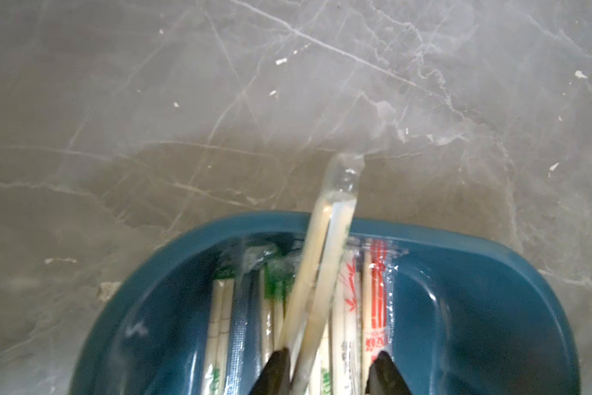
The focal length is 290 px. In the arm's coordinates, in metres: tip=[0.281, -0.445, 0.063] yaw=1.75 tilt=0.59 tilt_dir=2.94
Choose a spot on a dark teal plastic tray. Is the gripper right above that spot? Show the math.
Dark teal plastic tray: pixel (483, 346)
Going straight down, the gripper lands at: (321, 362)
Error right in the image: about 0.084 m
Error up in the image: about -0.010 m (as if seen from straight overhead; perspective puts the point's pixel above the landing spot)
Image right, in the arm's axes = (cos(yaw), sin(yaw)) = (cos(1.75), sin(1.75)) = (-0.178, 0.984)
Image up, in the arm's axes = (-sin(yaw), cos(yaw)) = (-0.984, -0.178)
Move = error right * image right + error up * image up = 0.084 * (-0.178, 0.984) + (-0.010) * (-0.984, -0.178) = (-0.005, 0.084) m
Goal = tip + move = (0.281, -0.445) + (-0.005, 0.084) = (0.276, -0.361) m
Length of the move = sqrt((-0.005)^2 + 0.084^2) = 0.084 m
Lined up (within 0.02 m)? 0.084 >= 0.02, so no
